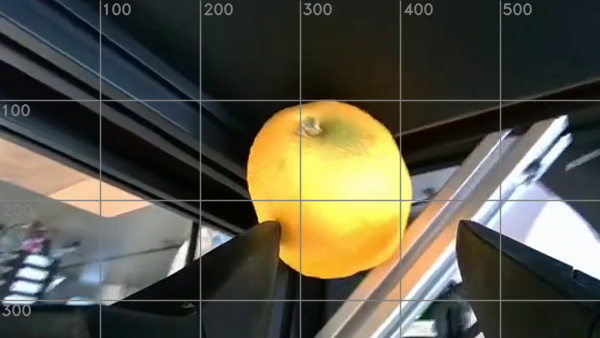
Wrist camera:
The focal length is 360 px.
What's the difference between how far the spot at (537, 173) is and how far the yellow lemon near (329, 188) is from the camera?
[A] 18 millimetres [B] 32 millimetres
B
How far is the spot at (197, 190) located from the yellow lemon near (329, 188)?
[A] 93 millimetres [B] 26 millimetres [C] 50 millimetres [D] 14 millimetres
A
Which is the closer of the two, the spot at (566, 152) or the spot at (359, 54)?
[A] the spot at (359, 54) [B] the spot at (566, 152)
A
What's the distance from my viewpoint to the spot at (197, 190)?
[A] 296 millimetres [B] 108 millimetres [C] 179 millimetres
C
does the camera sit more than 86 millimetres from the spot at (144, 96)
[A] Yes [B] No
A
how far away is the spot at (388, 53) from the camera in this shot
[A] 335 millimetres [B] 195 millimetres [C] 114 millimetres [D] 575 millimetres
C
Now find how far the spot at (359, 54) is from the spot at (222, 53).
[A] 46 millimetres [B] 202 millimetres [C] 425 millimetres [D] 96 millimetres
A
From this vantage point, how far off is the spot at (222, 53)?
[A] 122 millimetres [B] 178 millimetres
A
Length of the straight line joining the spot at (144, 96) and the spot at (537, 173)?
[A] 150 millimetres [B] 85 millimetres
A
